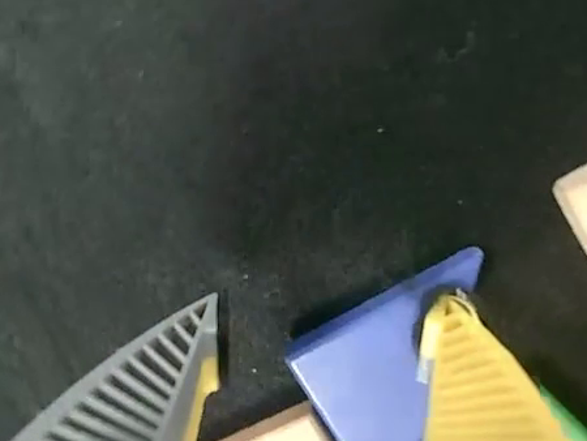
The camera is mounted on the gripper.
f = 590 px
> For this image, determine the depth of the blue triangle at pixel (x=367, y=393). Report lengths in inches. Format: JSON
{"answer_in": 4.8}
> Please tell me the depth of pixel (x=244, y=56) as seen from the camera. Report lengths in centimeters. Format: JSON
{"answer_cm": 12.0}
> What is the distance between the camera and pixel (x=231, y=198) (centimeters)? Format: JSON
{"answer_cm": 12.9}
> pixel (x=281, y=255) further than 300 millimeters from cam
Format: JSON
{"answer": false}
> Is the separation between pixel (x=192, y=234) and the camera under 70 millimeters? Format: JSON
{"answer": false}
